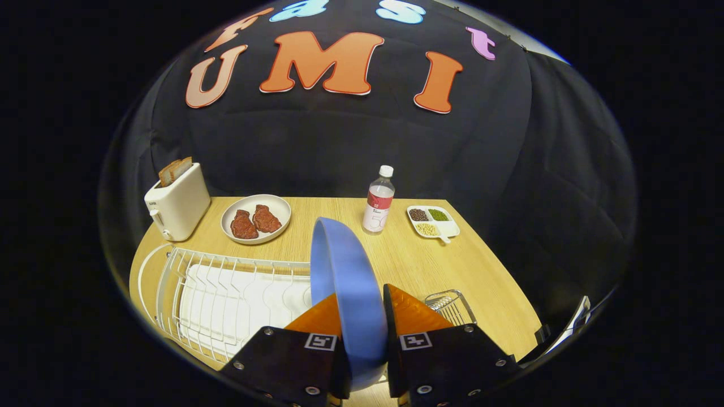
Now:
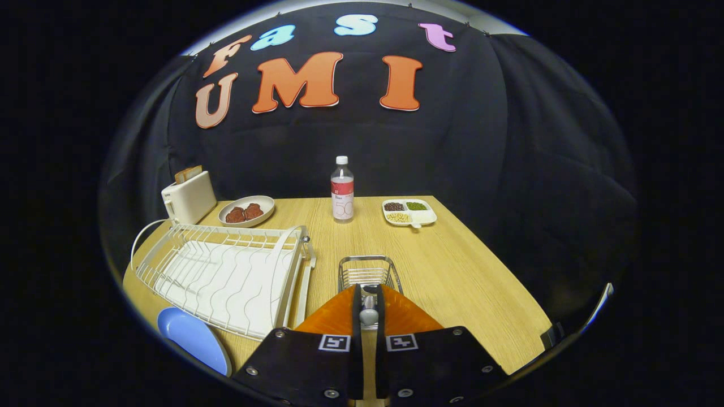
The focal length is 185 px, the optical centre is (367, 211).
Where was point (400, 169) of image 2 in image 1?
[418, 171]
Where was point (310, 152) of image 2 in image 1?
[327, 145]
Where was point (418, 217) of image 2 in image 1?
[444, 229]
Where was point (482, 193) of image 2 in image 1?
[485, 200]
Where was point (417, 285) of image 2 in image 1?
[458, 301]
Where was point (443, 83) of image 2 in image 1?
[476, 90]
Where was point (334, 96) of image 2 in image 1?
[366, 84]
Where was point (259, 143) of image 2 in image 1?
[264, 128]
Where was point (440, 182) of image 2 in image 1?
[453, 187]
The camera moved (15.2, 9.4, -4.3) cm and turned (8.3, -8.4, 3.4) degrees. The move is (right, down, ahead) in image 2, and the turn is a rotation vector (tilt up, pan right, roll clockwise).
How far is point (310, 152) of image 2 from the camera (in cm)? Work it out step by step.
In image 1: (327, 145)
Lens distortion: too large to triangulate
Depth ≈ 62.0 cm
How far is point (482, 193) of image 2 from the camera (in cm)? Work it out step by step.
In image 1: (485, 200)
Lens distortion: too large to triangulate
Depth ≈ 69.8 cm
